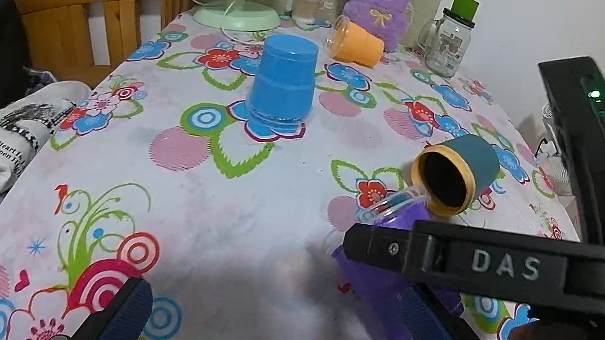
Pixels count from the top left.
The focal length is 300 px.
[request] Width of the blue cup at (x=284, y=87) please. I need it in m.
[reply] 0.059 m
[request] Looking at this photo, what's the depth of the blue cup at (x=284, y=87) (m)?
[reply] 0.272 m
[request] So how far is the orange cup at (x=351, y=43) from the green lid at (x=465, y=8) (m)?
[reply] 0.286 m
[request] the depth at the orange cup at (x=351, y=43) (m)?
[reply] 0.413 m
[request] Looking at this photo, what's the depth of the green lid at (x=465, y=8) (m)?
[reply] 0.413 m
